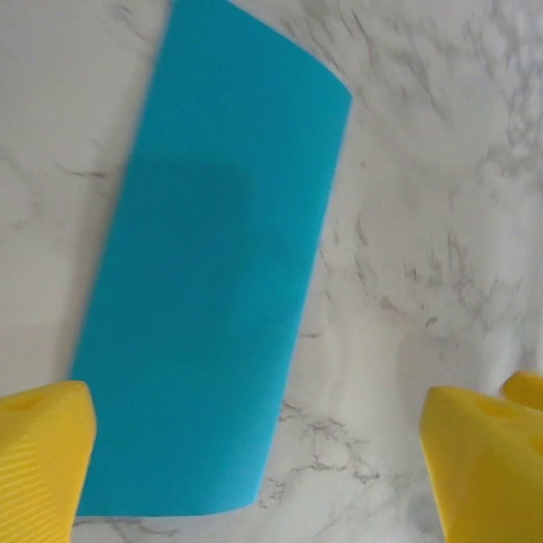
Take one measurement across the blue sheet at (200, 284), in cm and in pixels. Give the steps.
Actual span: about 19.9 cm
Edges: (145, 515), (263, 26)
Span in the image = sqrt((263 - 145)^2 + (515 - 26)^2) = 503 px
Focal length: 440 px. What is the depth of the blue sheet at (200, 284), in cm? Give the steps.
Distance from the camera = focal length * actual span / span in the image = 440 * 19.9 / 503 = 17.4 cm
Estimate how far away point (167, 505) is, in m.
0.168
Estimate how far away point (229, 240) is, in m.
0.175
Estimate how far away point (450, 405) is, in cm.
8.0
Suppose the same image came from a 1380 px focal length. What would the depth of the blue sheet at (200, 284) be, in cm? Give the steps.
Distance from the camera = focal length * actual span / span in the image = 1380 * 19.9 / 503 = 54.6 cm
